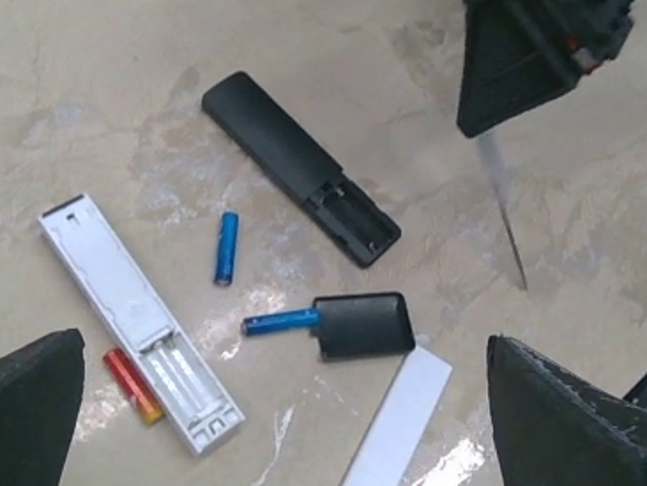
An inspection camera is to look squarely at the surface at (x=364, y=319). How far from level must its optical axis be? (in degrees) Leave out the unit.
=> 88
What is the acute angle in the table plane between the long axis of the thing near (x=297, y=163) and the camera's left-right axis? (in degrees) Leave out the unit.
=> 43
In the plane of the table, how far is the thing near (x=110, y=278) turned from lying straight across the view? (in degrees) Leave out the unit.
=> 51
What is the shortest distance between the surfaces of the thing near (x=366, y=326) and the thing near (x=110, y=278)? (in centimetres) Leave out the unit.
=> 6.1
